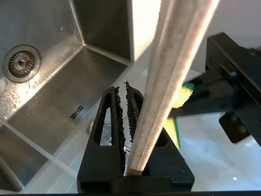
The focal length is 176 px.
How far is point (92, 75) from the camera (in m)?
0.603
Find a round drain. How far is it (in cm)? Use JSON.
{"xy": [21, 63], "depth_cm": 50.7}
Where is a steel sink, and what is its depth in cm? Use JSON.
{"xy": [54, 103], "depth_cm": 55.8}
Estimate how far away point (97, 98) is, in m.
0.553
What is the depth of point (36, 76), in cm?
56.4
